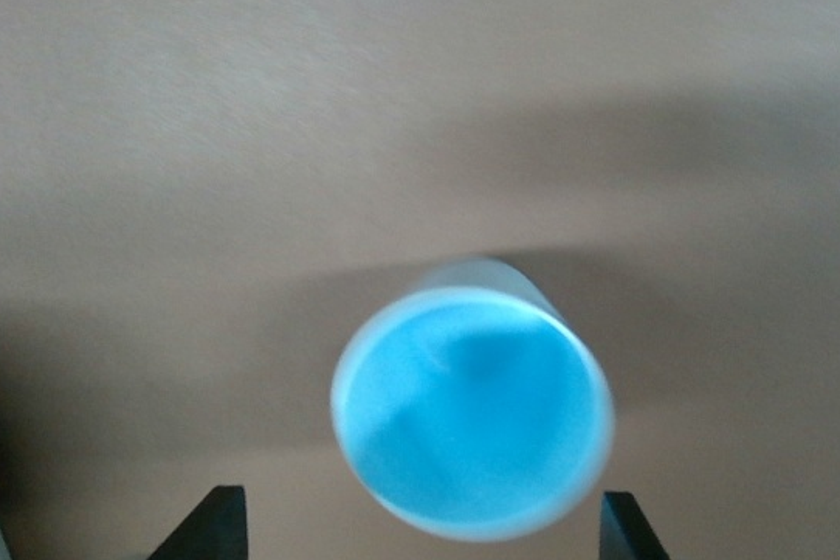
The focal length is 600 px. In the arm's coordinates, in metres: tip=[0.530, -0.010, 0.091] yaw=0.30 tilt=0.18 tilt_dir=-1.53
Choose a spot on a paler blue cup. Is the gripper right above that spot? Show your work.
Paler blue cup: at (473, 404)
Spot straight below the gripper: (439, 429)
Offset right in the picture ≈ 0.011 m
Offset up in the picture ≈ -0.001 m
Picture right, in the arm's axes = (cos(yaw), sin(yaw)) = (cos(0.30), sin(0.30)) = (0.955, 0.296)
Picture up, in the arm's axes = (-sin(yaw), cos(yaw)) = (-0.296, 0.955)
Move = offset right × picture right + offset up × picture up = 0.011 × (0.955, 0.296) + (-0.001) × (-0.296, 0.955) = (0.011, 0.002) m
Goal = tip + move = (0.530, -0.010) + (0.011, 0.002) = (0.541, -0.008) m
Distance to move = √(0.011² + 0.002²) = 0.011 m
Lined up (within 0.02 m)? 0.011 < 0.02, so yes
